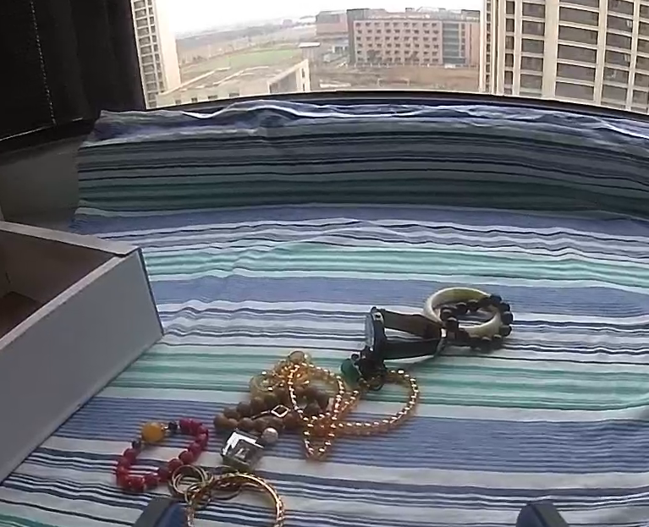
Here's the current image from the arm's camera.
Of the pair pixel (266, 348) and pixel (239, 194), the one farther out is pixel (239, 194).
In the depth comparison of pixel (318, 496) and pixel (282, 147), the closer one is pixel (318, 496).
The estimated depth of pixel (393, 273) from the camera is 58.0 centimeters.
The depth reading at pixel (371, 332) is 44.1 centimeters.
